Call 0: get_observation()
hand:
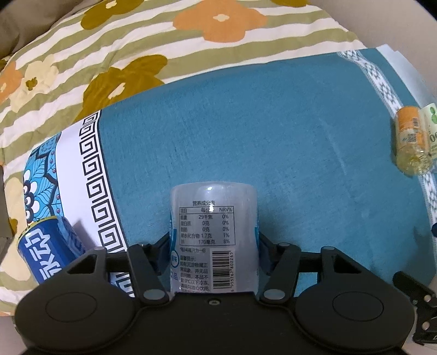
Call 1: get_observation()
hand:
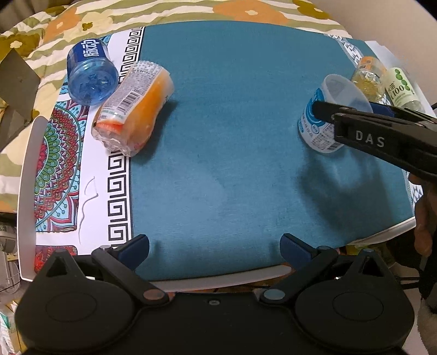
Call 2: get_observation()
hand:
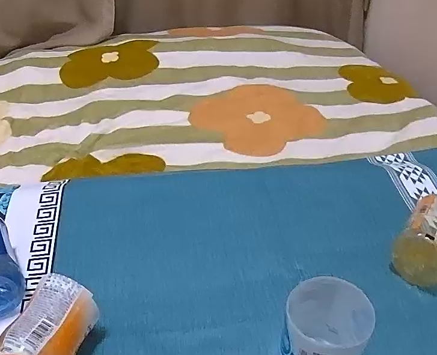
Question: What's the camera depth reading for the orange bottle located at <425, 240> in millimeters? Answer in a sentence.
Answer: The z-distance from the camera to the orange bottle located at <425, 240> is 368 mm.

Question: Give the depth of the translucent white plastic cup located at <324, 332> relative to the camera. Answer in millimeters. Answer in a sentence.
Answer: In this image, the depth of the translucent white plastic cup located at <324, 332> is roughly 294 mm.

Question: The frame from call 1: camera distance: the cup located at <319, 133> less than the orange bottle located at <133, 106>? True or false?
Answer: false

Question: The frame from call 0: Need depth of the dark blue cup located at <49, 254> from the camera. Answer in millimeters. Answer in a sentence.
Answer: The dark blue cup located at <49, 254> sits 109 mm from the camera.

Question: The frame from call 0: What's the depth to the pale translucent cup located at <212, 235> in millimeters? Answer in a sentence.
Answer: The distance between the lens and the pale translucent cup located at <212, 235> is 106 mm.

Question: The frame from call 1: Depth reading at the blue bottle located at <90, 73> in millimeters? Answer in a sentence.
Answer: The camera sees the blue bottle located at <90, 73> at a depth of 169 mm.

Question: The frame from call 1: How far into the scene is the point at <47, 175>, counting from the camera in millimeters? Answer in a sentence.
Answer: The point at <47, 175> has a depth from the camera of 179 mm.

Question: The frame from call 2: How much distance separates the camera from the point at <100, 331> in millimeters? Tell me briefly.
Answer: The point at <100, 331> is at a depth of 346 mm.

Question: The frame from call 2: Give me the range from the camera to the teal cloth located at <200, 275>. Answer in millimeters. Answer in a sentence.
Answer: The scene depth at the teal cloth located at <200, 275> is 399 mm.

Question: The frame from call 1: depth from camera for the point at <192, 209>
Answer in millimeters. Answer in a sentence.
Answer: The range from the camera to the point at <192, 209> is 191 mm.

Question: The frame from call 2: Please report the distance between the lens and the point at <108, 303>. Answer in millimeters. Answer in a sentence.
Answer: The distance from the camera to the point at <108, 303> comes out to 371 mm.

